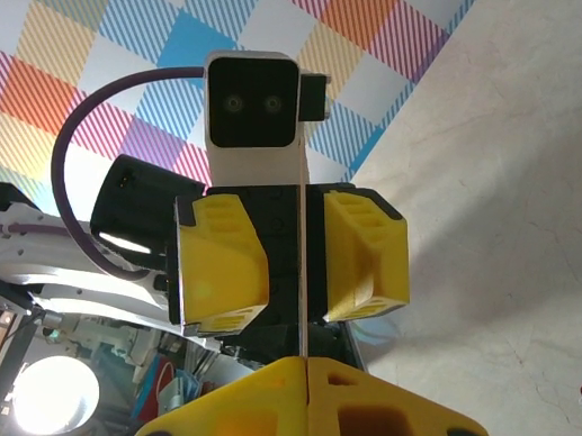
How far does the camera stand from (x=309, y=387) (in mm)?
77

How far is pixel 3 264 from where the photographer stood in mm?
371

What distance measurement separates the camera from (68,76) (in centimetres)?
64.4

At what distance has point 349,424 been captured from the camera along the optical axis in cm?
7.2

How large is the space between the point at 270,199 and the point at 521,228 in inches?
10.17

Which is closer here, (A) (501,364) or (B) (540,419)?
(B) (540,419)

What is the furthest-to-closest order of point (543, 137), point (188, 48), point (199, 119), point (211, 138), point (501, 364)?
point (199, 119) > point (188, 48) > point (543, 137) > point (501, 364) > point (211, 138)

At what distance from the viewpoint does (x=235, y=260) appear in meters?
0.138

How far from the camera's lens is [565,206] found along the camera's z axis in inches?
13.37

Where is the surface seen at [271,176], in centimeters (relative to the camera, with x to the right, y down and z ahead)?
(-0.9, -2.0, 21.9)

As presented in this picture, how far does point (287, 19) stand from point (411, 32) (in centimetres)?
18.9

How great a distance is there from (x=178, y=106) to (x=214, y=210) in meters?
0.550

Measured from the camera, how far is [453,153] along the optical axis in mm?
497

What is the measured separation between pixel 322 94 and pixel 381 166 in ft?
1.427

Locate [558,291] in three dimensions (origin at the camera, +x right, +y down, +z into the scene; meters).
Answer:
(0.195, 0.054, 0.316)

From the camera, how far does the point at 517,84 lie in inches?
17.66

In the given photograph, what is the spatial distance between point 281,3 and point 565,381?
22.43 inches

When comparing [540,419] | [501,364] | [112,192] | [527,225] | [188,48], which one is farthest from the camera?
[188,48]

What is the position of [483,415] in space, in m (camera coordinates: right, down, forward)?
(0.145, 0.149, 0.328)

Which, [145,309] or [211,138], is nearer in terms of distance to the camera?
[211,138]

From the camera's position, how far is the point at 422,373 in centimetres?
40.0

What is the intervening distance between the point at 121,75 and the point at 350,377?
0.670 m
